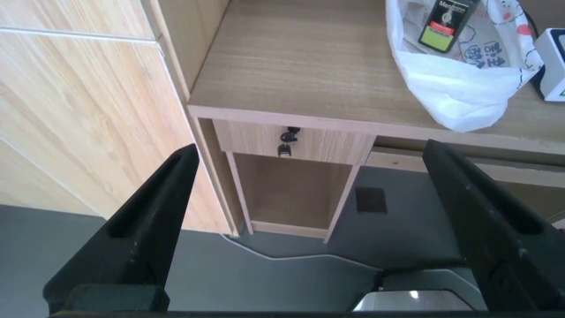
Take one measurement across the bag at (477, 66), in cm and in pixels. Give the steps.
Actual span ≈ 22.6 cm
Endpoints: (398, 66), (542, 66)
Span in pixels = 542 - 398 = 144 px
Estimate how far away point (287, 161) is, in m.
1.113
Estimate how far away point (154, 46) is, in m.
0.386
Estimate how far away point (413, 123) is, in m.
0.456
